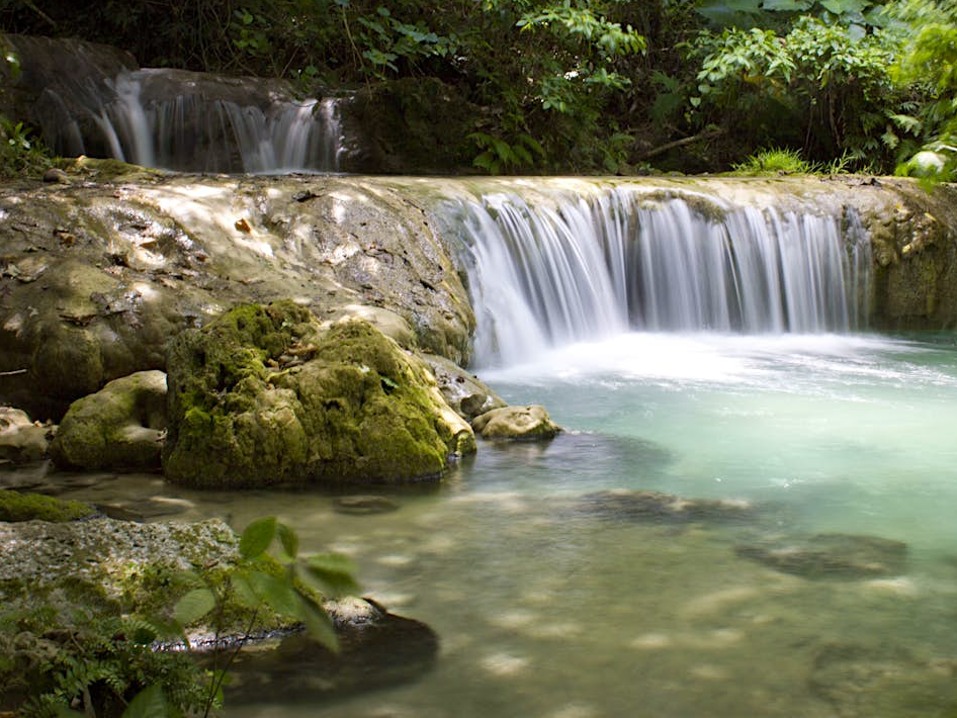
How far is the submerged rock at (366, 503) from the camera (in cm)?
466.4
